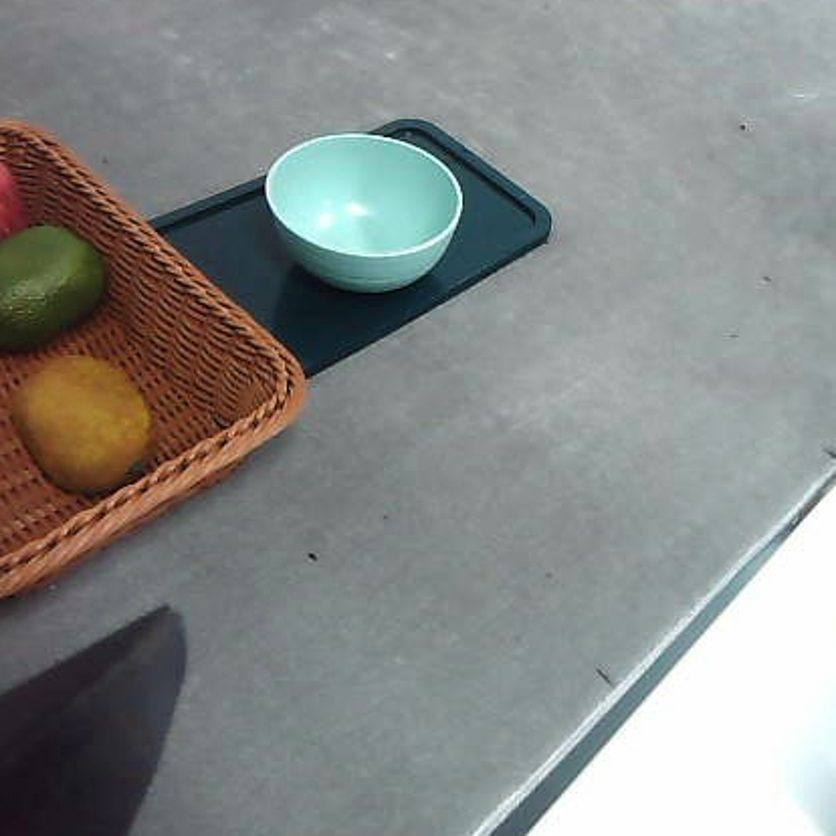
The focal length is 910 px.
<question>The brown wicker basket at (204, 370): nearer than 100cm to the end effector's fingertips? (yes/no)</question>
<answer>yes</answer>
<question>What's the straight-line gap from fingertip to the orange-brown fruit?</question>
<answer>around 37.1cm</answer>
